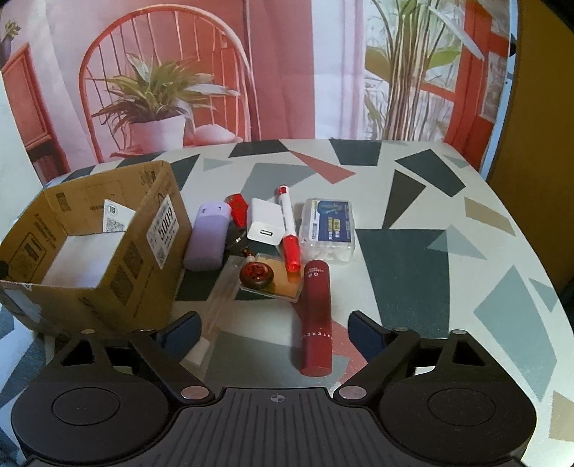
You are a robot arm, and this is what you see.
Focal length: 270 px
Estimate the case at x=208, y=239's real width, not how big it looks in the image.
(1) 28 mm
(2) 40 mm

2

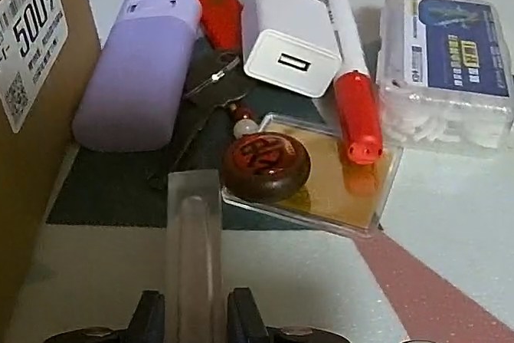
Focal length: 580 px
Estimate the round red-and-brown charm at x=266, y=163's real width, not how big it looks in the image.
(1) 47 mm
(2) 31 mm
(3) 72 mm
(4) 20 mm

2

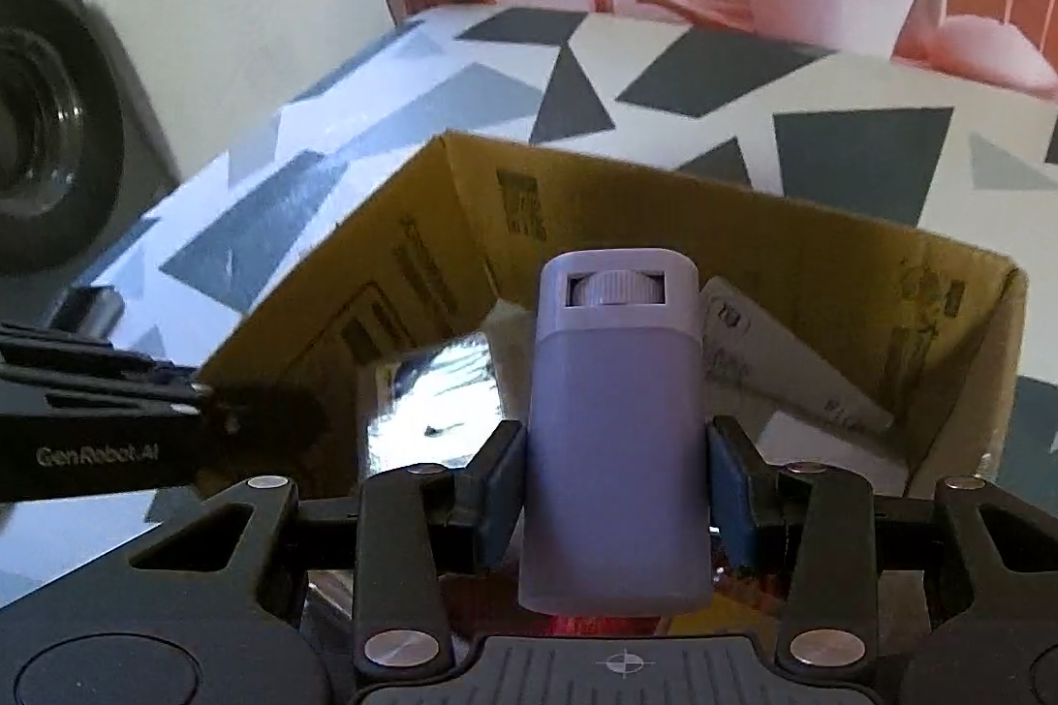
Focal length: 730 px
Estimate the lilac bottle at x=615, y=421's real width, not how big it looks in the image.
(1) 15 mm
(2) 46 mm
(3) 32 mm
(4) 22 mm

3

